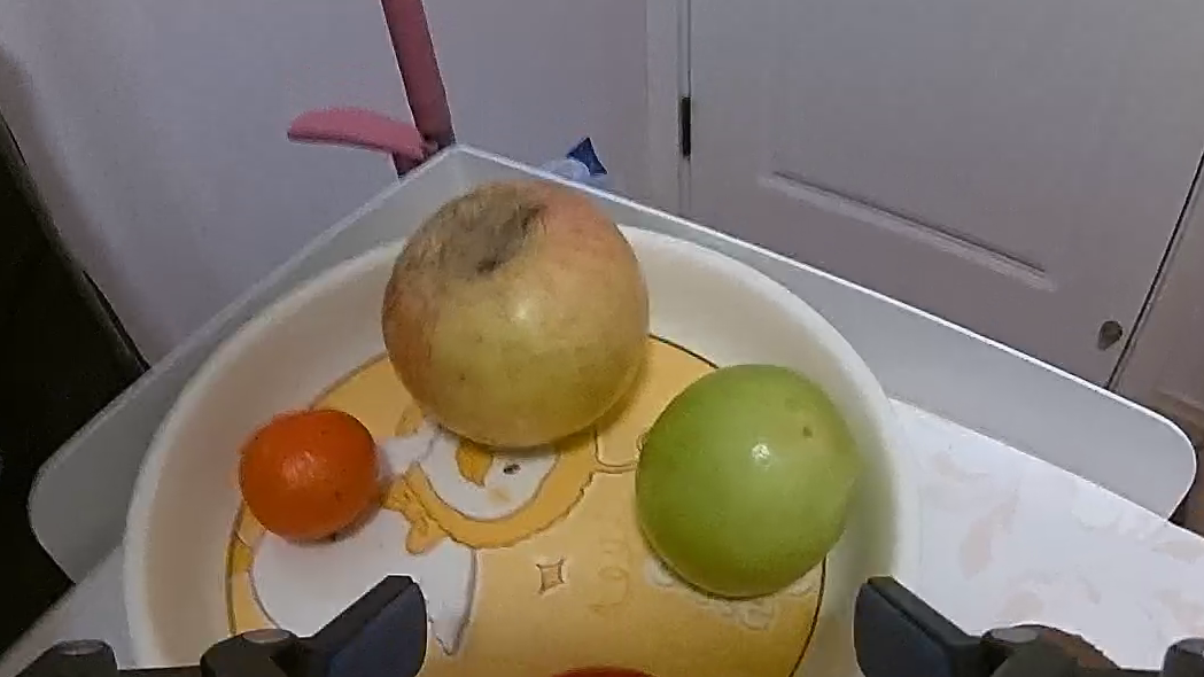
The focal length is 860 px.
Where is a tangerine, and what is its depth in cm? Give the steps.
Position in the image: (311, 474)
Edge pixels: (302, 410), (319, 542)
Size in the image = sqrt((319 - 302)^2 + (542 - 410)^2) = 133 px
Real size: about 3.5 cm
Distance = focal length * real size / size in the image = 860 * 3.5 / 133 = 22.6 cm
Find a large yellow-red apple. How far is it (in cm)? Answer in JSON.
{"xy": [513, 316], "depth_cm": 20.6}
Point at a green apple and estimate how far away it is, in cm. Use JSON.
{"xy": [743, 474], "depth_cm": 18.8}
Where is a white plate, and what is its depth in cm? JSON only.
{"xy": [162, 511], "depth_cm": 20.4}
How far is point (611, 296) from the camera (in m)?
0.21
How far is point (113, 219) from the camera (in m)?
0.64
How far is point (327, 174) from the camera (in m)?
0.85
